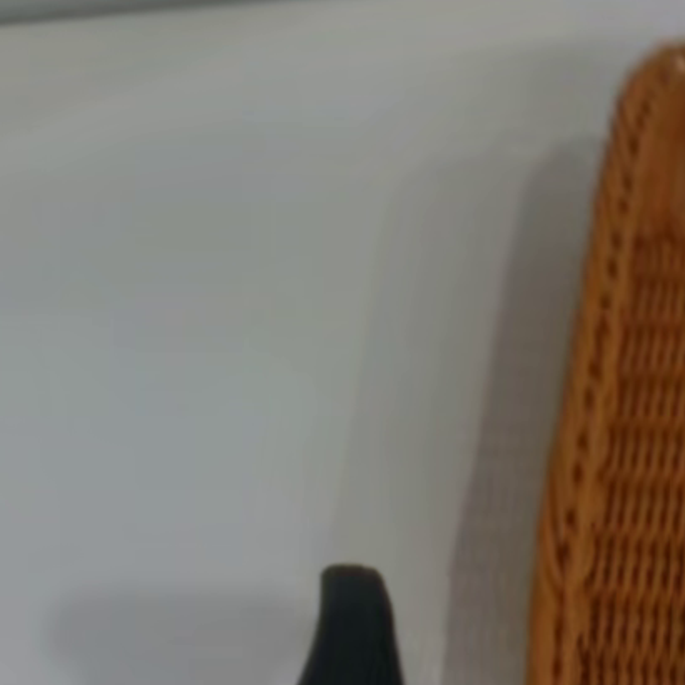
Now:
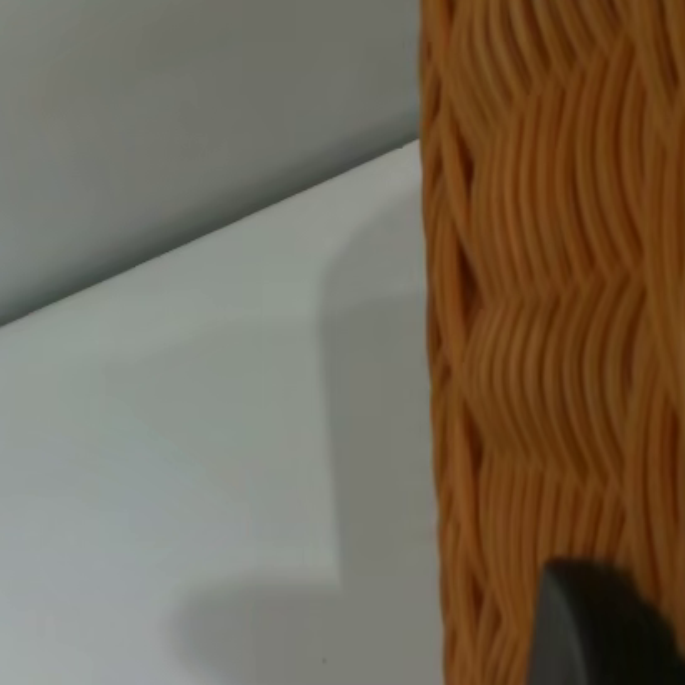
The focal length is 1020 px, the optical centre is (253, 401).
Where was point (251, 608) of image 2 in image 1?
[397, 241]
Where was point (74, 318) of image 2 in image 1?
[316, 13]
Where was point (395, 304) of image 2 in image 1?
[558, 70]
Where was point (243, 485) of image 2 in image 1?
[412, 160]
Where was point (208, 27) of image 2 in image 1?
out of view
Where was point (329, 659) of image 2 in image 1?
[443, 287]
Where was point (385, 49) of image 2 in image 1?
out of view
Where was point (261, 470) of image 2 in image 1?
[429, 154]
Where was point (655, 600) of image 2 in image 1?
on the gripper
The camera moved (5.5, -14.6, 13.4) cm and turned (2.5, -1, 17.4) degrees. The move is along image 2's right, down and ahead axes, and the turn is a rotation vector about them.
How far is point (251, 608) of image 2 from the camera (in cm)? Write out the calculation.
Match in image 1: (397, 241)
Lens distortion: small
Without the rotation = (397, 241) rotated by (-2.5, 1, -17.4) degrees = (366, 247)
Parallax in y = 247 - 608 = -361 px
Pixels from centre = 247 - 401 = -154 px
Depth = (focal length × move down - pixels from centre × move ahead) / parallax = (1020 × (-14.6) - (-154) × 13.4) / (-361) = (-14892 - (-2063.6)) / (-361) = -12828.4 / (-361) = 35.5 cm
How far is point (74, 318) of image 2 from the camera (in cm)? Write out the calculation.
Match in image 1: (316, 13)
Lens distortion: small
Without the rotation = (316, 13) rotated by (-2.5, 1, -17.4) degrees = (222, 59)
Parallax in y = 59 - 318 = -259 px
Pixels from centre = 59 - 401 = -342 px
Depth = (focal length × move down - pixels from centre × move ahead) / parallax = (1020 × (-14.6) - (-342) × 13.4) / (-259) = (-14892 - (-4582.8)) / (-259) = -10309.2 / (-259) = 39.8 cm
